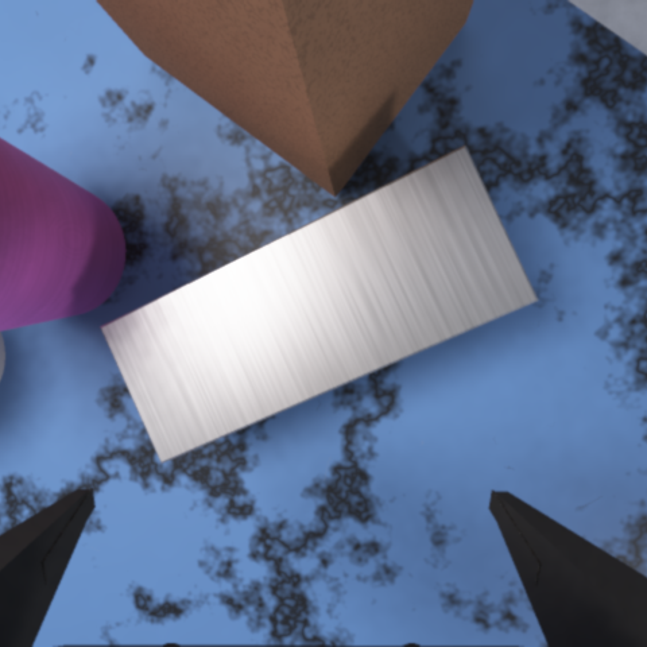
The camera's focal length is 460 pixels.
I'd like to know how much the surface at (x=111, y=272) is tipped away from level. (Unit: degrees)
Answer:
84
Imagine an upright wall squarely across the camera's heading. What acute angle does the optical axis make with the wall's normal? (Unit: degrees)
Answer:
84
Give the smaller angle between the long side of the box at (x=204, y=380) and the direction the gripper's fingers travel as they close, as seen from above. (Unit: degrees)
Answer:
25
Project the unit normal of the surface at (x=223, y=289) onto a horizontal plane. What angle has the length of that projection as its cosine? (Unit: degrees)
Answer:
90
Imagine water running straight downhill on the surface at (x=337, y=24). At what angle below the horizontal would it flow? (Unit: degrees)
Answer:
90
